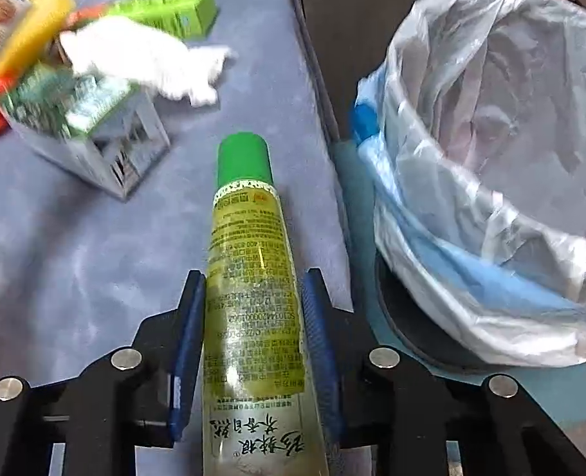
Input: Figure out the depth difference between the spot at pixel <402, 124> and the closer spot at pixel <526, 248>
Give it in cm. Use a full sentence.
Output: The depth of the spot at pixel <402, 124> exceeds that of the spot at pixel <526, 248> by 3.8 cm.
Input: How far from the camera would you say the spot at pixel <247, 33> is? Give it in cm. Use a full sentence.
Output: The spot at pixel <247, 33> sits 26.6 cm from the camera.
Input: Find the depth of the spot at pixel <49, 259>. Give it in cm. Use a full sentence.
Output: Judging by eye, the spot at pixel <49, 259> is 18.6 cm from the camera.
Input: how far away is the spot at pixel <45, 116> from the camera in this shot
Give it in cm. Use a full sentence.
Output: In this image, the depth of the spot at pixel <45, 116> is roughly 17.1 cm.
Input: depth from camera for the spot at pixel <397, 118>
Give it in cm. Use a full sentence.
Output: Looking through the camera, the spot at pixel <397, 118> is about 20.2 cm away.
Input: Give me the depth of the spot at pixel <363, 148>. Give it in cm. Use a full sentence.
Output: The z-distance from the camera to the spot at pixel <363, 148> is 22.6 cm.
